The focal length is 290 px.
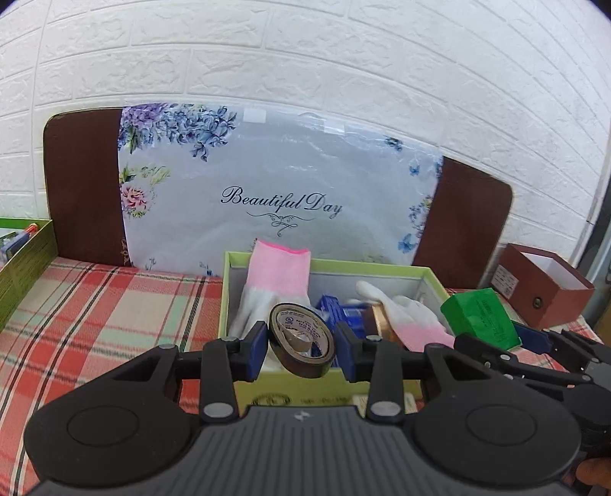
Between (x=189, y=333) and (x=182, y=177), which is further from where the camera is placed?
(x=182, y=177)

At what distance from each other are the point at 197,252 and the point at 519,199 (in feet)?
2.184

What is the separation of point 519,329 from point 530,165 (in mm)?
483

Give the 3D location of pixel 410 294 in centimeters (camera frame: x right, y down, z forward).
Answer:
(16.7, 5.6, 40.8)

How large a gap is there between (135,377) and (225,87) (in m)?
0.377

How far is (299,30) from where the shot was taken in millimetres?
298

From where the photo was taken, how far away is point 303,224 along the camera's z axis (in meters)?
0.425

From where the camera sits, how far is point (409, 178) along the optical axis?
0.411 metres

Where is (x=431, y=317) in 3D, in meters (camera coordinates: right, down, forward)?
(0.149, 0.069, 0.295)

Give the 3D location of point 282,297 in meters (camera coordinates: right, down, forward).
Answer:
(-0.021, 0.044, 0.315)

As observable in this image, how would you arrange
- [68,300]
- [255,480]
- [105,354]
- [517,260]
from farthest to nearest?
1. [517,260]
2. [68,300]
3. [105,354]
4. [255,480]

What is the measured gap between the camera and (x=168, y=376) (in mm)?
74

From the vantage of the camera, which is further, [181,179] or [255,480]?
[181,179]

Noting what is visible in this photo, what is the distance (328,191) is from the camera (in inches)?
15.92

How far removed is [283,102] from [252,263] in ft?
0.744

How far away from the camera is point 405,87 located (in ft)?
1.169

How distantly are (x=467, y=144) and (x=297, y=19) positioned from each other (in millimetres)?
349

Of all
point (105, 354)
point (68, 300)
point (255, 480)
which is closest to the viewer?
point (255, 480)

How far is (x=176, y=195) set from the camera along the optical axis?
373 mm

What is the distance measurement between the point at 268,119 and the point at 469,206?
380 mm

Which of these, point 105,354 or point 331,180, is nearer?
point 105,354

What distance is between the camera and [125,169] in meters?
0.336

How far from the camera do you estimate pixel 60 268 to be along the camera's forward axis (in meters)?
0.360
